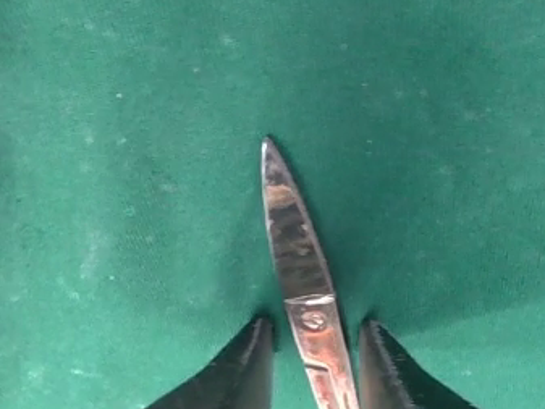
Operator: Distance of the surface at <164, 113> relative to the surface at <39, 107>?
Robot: 2.0 cm
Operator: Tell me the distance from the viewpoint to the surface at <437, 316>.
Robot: 13.7 cm
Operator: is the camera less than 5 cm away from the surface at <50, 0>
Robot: No
